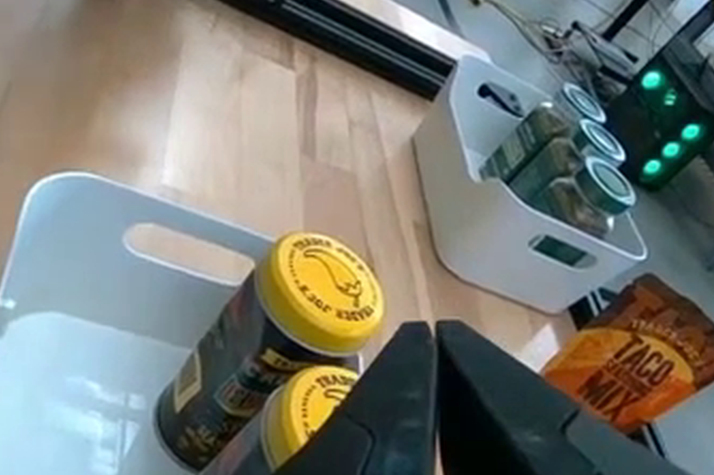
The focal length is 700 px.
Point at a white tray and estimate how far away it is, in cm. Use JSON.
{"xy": [488, 225], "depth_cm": 47.3}
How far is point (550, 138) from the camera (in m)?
0.548
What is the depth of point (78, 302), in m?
0.302
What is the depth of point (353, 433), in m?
0.069
